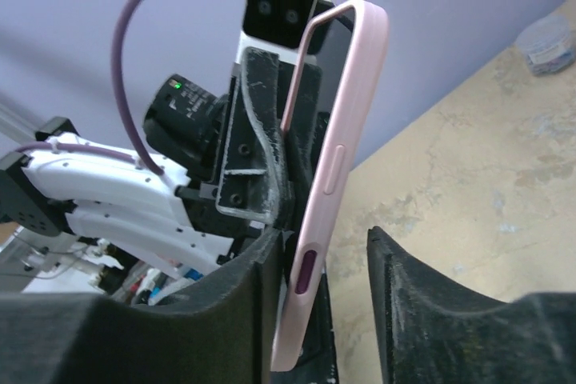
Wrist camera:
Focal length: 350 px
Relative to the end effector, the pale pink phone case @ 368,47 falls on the right.
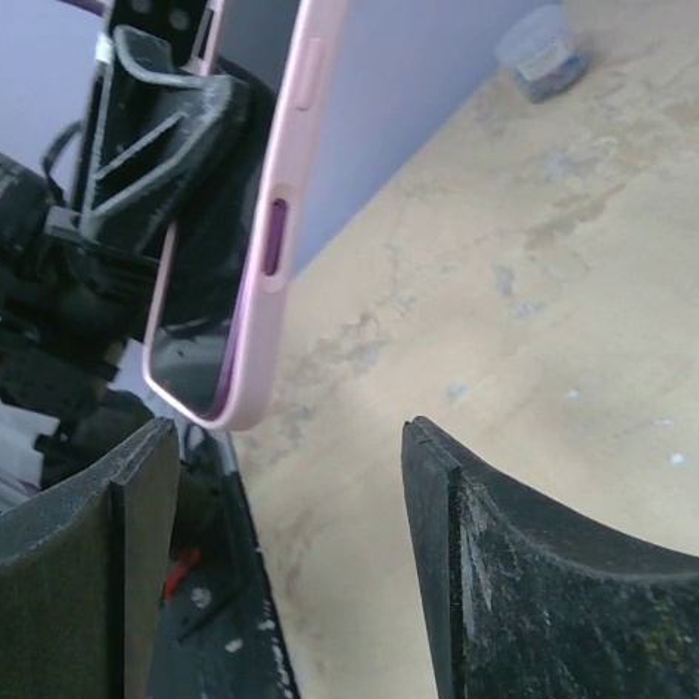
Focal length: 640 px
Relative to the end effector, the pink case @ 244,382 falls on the left.
